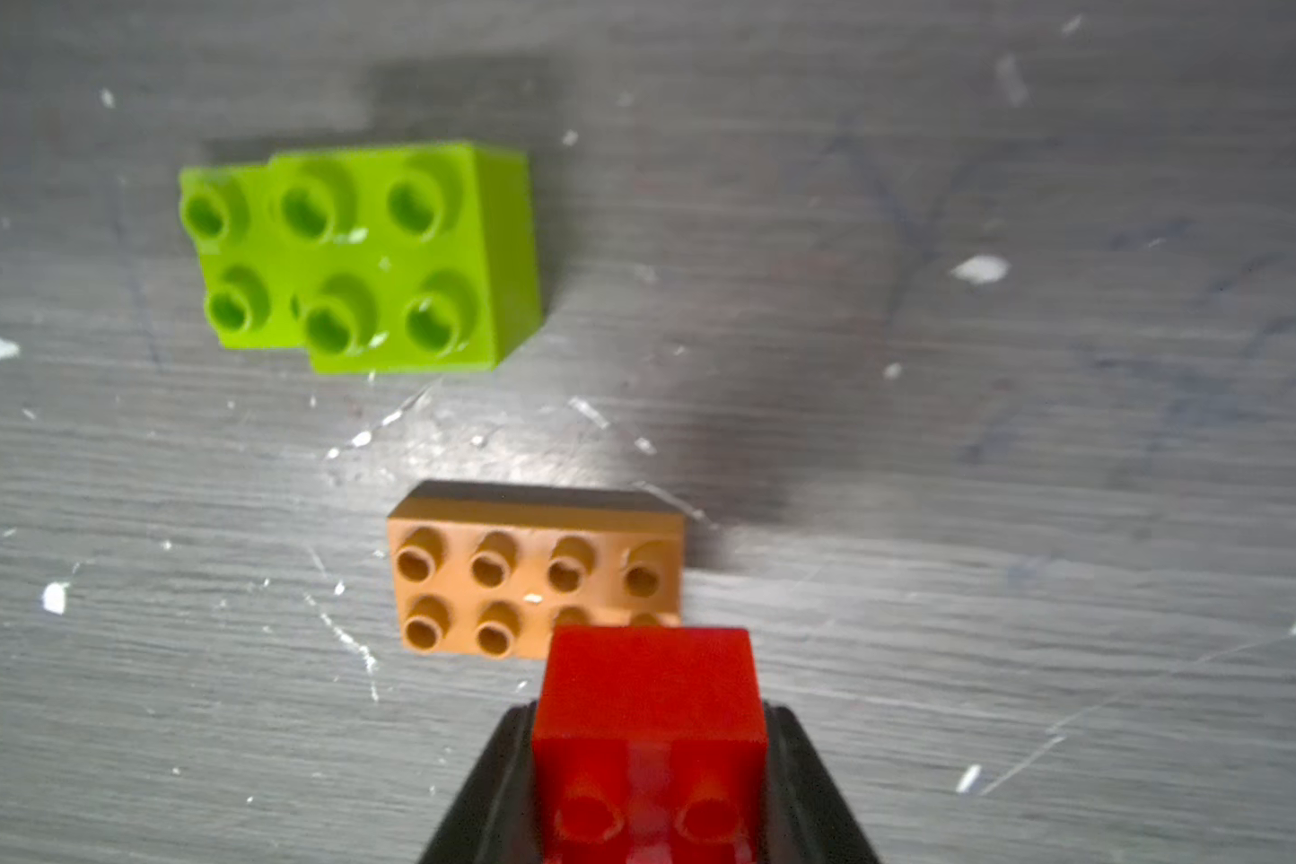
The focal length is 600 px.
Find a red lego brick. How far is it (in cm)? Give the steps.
Location: (647, 740)
Edge pixels: (536, 770), (763, 773)
Size in the image = √((763 - 536)² + (773 - 770)²) = 227 px
Real size ≈ 2.9 cm
Depth = focal length × real size / size in the image = 600 × 2.9 / 227 = 7.7 cm
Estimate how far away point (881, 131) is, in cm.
10.3
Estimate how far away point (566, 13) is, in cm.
10.3
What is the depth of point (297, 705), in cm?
15.6
